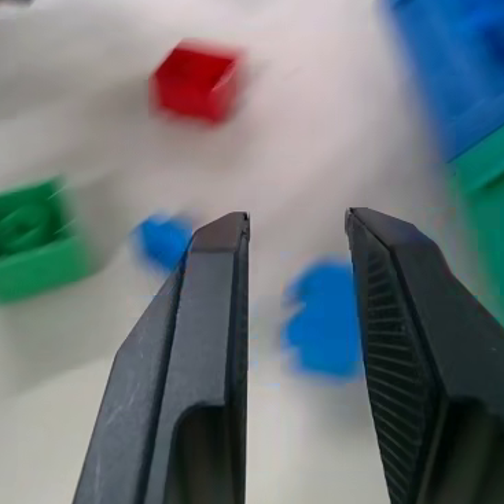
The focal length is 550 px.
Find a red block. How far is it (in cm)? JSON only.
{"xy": [195, 83], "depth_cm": 23.9}
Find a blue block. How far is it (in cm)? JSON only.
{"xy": [497, 10], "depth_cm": 25.2}
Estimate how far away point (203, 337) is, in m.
0.064
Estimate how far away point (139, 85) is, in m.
0.254
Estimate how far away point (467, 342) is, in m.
0.063
